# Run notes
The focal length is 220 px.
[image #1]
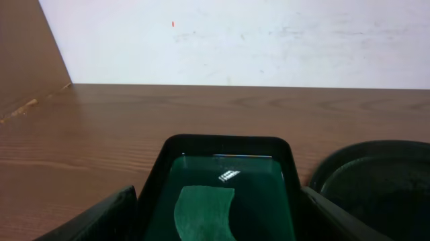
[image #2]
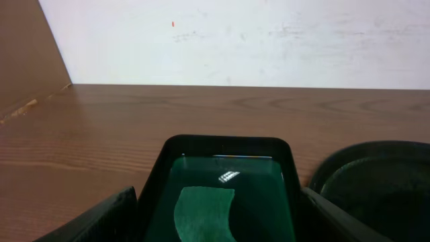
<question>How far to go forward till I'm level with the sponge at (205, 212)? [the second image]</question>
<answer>10.2 centimeters</answer>
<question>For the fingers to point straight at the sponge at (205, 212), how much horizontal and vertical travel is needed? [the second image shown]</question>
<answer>1.2 centimeters to the left, 12.5 centimeters down</answer>
